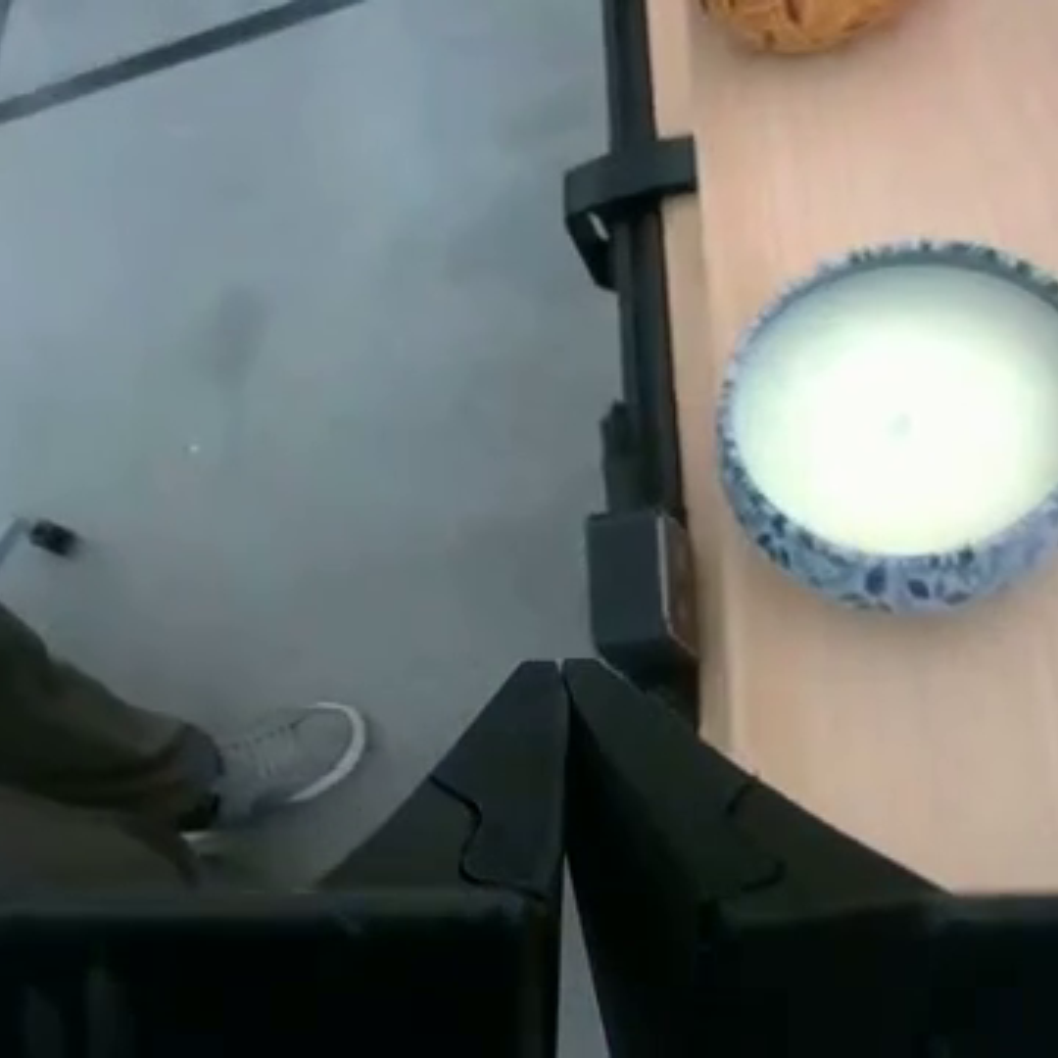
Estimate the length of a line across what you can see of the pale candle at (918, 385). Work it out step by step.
Real size ≈ 5.9 cm
Endpoints: (918, 245), (918, 606)
Size in the image = 606 − 245 = 361 px
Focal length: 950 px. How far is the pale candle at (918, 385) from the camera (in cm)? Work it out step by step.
Distance = focal length × real size ÷ size in the image = 950 × 5.9 ÷ 361 = 15.5 cm
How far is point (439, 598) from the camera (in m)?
1.21
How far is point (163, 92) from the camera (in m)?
1.78
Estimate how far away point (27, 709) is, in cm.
84.5
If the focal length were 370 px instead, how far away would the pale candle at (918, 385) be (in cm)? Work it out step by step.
Distance = focal length × real size ÷ size in the image = 370 × 5.9 ÷ 361 = 6.0 cm
